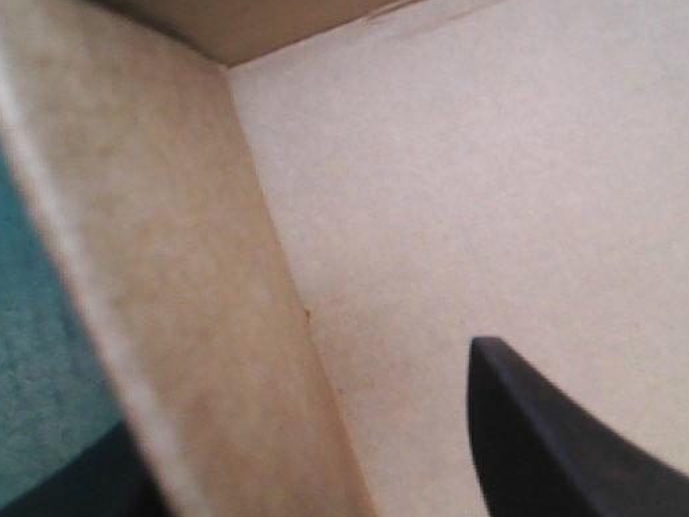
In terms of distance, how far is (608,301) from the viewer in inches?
6.56

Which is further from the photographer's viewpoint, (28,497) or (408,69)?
(408,69)

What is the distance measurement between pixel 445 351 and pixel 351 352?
0.94 inches

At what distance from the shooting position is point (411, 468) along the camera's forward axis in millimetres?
172

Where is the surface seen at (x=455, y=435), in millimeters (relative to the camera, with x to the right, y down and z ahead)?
(28, 45, 171)

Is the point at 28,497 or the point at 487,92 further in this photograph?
the point at 487,92

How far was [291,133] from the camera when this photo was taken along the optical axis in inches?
6.28

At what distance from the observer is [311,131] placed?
159mm

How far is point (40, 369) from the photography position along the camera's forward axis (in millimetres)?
167

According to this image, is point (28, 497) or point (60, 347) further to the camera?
point (60, 347)

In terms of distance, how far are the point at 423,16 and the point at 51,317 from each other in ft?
0.38

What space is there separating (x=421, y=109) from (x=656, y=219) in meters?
0.06

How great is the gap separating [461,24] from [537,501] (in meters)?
0.11

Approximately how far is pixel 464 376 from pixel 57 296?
0.338ft

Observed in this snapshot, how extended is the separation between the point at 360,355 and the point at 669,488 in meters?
0.10

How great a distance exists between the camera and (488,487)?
11.1 centimetres

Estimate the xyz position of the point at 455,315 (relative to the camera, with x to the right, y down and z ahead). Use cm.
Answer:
(2.8, 1.4, 16.7)

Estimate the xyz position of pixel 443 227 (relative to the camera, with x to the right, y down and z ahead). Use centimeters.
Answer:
(2.5, -0.8, 16.4)

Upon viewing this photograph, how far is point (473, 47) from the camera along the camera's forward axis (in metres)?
0.16

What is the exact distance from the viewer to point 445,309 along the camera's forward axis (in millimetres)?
167

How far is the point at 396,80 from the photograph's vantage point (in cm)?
15.8
